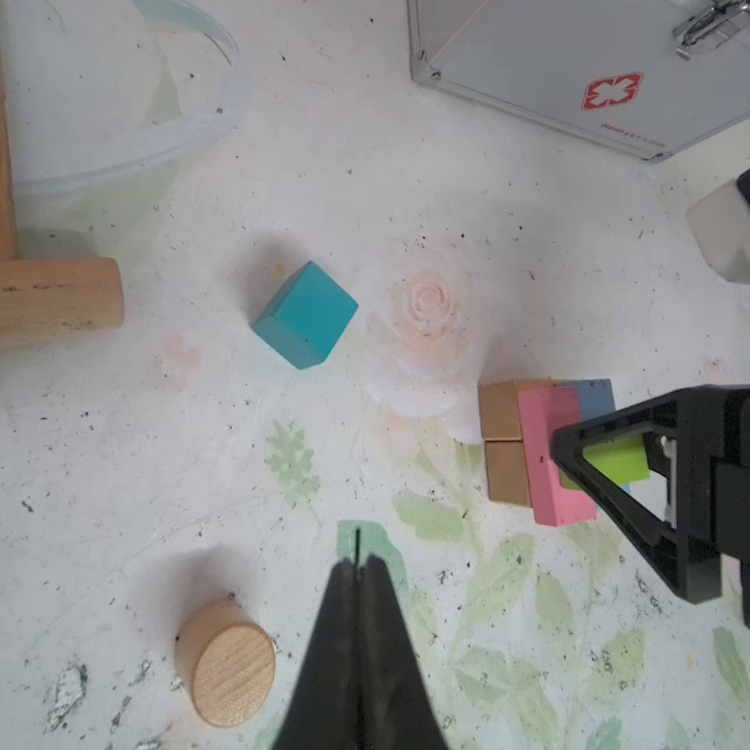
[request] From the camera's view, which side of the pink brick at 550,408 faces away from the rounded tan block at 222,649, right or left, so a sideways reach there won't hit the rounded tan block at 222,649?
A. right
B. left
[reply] A.
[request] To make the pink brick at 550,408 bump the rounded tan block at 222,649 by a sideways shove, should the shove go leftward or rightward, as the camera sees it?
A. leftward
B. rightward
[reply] A.
